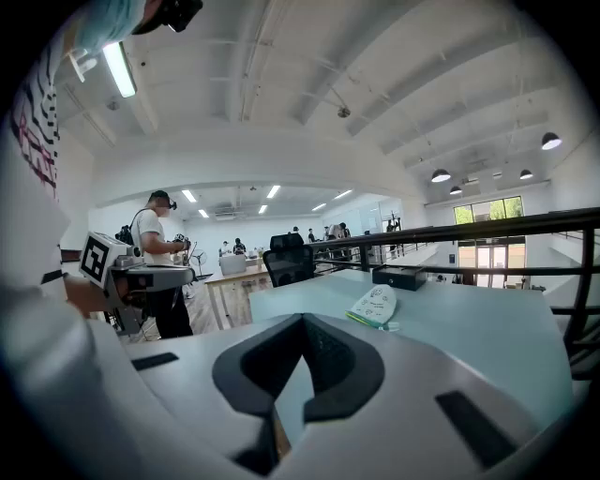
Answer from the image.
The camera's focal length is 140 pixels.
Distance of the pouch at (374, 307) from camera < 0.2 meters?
No.
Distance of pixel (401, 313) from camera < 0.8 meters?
Yes.
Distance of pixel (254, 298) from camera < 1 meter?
Yes.
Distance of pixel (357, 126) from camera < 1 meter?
No.
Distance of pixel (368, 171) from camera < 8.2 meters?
Yes.
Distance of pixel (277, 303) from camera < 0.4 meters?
No.
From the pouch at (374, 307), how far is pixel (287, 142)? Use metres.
~3.35 meters.
